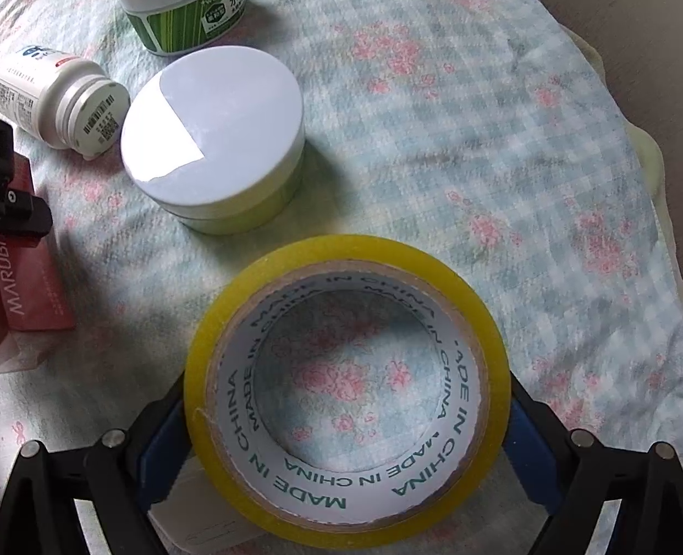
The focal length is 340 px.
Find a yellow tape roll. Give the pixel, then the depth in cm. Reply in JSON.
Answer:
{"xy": [345, 394], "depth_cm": 14.8}

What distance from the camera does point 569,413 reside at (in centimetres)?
15.6

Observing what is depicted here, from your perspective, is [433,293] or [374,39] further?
[374,39]

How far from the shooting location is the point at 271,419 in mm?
143

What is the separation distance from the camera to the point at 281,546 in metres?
0.13

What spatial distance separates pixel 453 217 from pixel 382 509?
0.14 meters

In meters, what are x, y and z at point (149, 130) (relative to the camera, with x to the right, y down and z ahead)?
(-0.074, -0.056, 0.106)

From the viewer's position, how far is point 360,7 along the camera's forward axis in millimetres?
185

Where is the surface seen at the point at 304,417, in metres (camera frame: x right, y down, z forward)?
(-0.017, 0.064, 0.145)

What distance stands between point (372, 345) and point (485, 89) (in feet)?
0.57

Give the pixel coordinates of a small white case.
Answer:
(202, 520)

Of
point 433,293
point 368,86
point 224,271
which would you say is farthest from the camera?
point 368,86

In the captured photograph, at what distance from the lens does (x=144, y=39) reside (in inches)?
5.83

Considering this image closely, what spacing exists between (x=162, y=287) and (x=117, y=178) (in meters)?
0.07

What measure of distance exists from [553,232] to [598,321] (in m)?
0.06

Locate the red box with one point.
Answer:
[10,306]

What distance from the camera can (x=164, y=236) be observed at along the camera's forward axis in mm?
150

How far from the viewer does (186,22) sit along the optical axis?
0.461 feet

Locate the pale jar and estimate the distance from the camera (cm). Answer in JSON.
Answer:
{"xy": [213, 141], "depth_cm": 10.7}

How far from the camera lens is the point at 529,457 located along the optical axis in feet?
0.25
